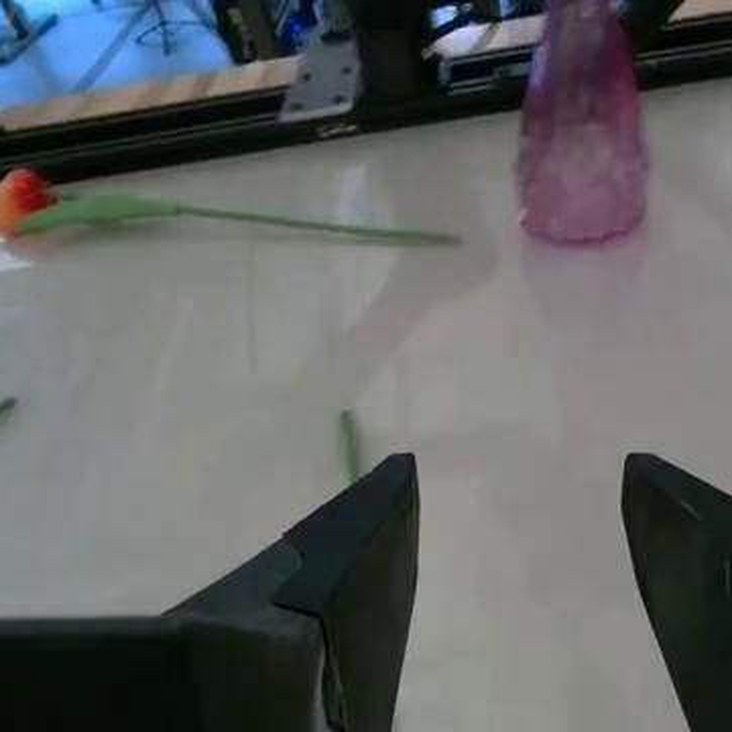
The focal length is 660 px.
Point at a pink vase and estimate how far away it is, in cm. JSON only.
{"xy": [582, 155], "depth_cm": 30.6}
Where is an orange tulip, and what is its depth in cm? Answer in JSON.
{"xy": [21, 194], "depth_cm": 40.8}
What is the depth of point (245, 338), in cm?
31.9
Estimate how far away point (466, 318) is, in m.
0.306
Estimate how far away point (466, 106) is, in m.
0.449
